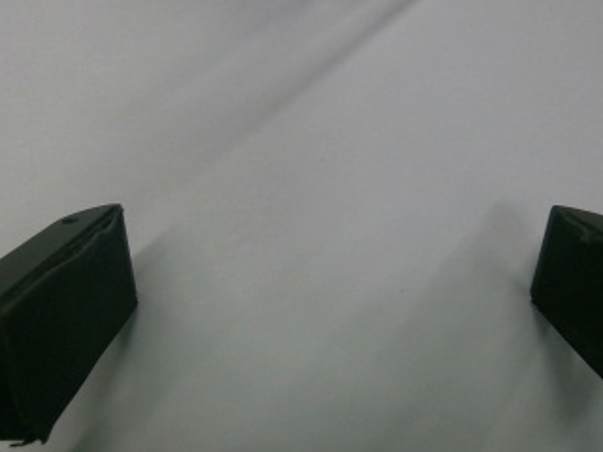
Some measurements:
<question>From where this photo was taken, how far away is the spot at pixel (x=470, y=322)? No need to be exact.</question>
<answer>Approx. 0.09 m</answer>
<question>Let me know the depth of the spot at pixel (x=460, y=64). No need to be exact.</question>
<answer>Approx. 0.12 m</answer>
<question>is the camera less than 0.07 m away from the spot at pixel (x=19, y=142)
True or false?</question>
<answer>False</answer>
